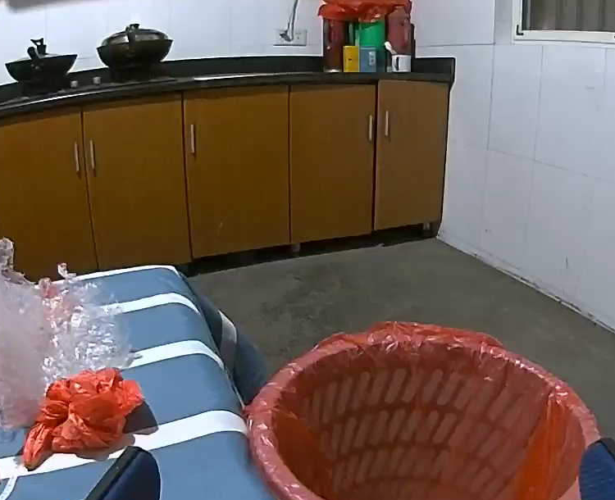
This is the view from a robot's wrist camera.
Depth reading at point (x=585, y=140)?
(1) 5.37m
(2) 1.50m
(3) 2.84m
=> 2
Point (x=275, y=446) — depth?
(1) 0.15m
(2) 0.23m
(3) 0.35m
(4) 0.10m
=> 3
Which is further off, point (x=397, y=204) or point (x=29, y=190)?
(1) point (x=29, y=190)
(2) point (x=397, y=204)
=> 2
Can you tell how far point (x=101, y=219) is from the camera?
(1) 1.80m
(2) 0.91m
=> 1
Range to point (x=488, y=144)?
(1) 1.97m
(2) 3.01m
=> 1
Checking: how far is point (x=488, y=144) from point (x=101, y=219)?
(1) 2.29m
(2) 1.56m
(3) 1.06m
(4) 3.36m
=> 2
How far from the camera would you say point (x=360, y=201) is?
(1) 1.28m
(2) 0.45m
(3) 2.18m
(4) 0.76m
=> 3
